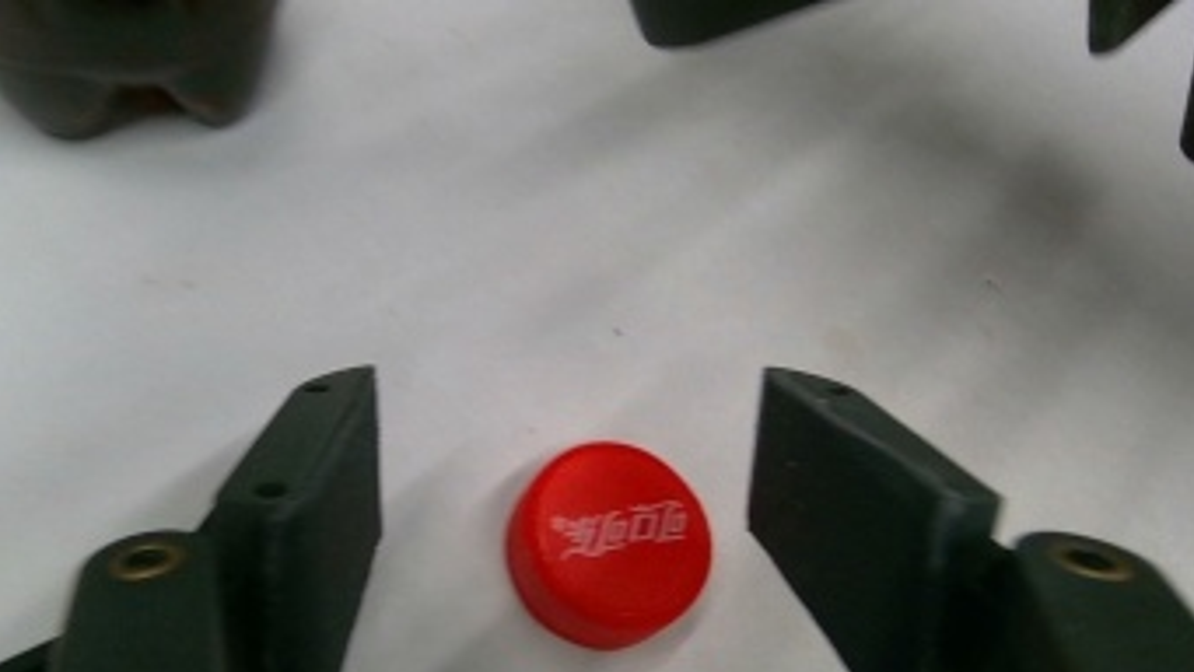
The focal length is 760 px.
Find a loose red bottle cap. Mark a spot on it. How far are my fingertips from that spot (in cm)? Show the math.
Where the fingertips would meet: pixel (584, 463), depth ≈ 11.2 cm
Loose red bottle cap: pixel (611, 540), depth ≈ 11.2 cm
Forward = object depth - fingertip depth = 11.2 - 11.2 = 0.0 cm
Right of the fingertips ≈ 0.4 cm
Down from the fingertips ≈ 1.1 cm
Total distance = √(forward² + right² + down²) = √(0.0² + 0.4² + 1.1²) = 1.2 cm
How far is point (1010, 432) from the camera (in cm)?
15.0
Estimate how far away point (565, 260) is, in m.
0.143
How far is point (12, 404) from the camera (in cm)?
10.8
